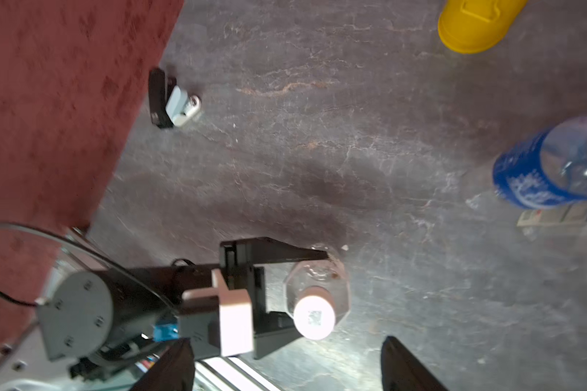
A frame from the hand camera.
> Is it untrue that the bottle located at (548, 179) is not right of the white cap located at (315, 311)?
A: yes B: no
A
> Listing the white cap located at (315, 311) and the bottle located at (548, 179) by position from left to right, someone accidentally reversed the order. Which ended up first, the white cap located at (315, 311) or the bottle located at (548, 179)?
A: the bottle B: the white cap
A
